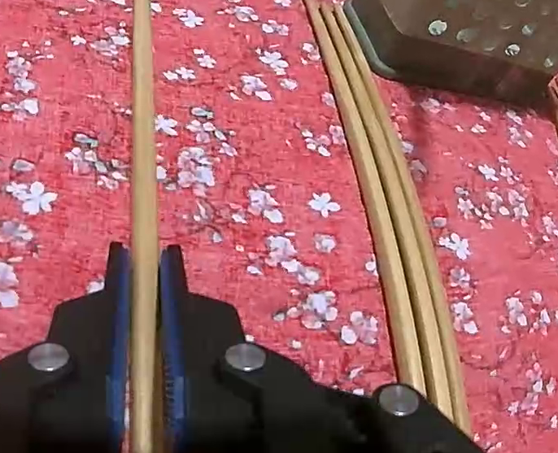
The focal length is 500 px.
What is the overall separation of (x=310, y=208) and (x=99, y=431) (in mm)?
107

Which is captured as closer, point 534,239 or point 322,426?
point 322,426

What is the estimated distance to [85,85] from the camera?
15.1 cm

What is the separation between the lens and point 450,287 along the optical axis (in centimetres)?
16.9

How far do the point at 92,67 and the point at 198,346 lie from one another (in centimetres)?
11.3

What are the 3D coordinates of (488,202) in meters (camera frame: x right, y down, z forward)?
(0.090, -0.006, 0.199)

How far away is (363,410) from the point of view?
0.267 ft

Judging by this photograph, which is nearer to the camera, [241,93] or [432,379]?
[432,379]

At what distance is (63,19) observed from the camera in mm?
163

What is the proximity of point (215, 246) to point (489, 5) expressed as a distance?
0.519 ft

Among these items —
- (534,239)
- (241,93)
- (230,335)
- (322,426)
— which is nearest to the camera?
(322,426)

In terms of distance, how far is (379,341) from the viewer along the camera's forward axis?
14.8 centimetres

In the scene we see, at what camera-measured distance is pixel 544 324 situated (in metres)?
0.179

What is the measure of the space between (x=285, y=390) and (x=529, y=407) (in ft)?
0.416

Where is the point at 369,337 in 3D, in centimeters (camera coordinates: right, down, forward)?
(2.8, 3.4, 14.7)

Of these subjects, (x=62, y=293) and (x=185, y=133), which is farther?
(x=185, y=133)

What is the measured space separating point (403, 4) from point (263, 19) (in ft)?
0.206

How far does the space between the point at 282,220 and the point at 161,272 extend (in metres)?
0.053

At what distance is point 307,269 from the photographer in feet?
0.494

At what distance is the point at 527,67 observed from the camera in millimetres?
235

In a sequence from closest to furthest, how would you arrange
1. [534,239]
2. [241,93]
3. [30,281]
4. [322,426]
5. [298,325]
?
[322,426]
[30,281]
[298,325]
[241,93]
[534,239]

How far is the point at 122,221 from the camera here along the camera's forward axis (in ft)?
0.438

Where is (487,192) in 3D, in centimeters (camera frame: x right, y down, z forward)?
(9.1, -1.1, 20.3)
